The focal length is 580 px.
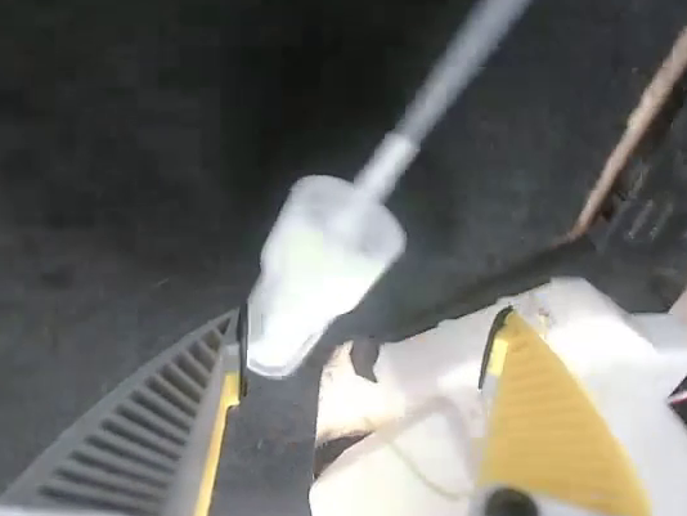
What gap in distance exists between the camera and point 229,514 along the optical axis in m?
0.187

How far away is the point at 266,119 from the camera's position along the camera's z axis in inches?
4.38

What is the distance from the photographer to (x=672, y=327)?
172 millimetres

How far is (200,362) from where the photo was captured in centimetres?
10.9

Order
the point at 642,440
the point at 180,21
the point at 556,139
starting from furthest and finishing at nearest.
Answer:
1. the point at 642,440
2. the point at 556,139
3. the point at 180,21

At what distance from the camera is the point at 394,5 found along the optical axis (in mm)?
104

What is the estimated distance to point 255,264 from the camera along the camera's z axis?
0.132 metres

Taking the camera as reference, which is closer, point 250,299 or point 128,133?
point 128,133

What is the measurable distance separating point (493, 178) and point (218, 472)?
11.6 cm

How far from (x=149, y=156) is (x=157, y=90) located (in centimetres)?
1.3

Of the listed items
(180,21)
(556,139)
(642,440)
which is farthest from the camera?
(642,440)

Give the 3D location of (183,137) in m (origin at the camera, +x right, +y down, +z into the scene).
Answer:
(-0.031, -0.023, 0.110)

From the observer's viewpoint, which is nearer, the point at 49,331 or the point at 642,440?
the point at 49,331

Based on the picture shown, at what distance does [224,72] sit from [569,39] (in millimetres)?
66

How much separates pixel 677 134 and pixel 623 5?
0.116 feet

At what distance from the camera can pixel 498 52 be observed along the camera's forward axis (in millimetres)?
113

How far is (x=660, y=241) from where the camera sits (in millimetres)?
152

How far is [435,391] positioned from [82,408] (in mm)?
90

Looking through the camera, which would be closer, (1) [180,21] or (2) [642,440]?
(1) [180,21]

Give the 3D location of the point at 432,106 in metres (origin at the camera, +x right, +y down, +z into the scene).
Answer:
(0.018, -0.030, 0.117)

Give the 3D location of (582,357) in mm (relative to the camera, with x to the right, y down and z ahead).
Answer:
(60, 25, 153)

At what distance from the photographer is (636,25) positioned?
11.6 cm
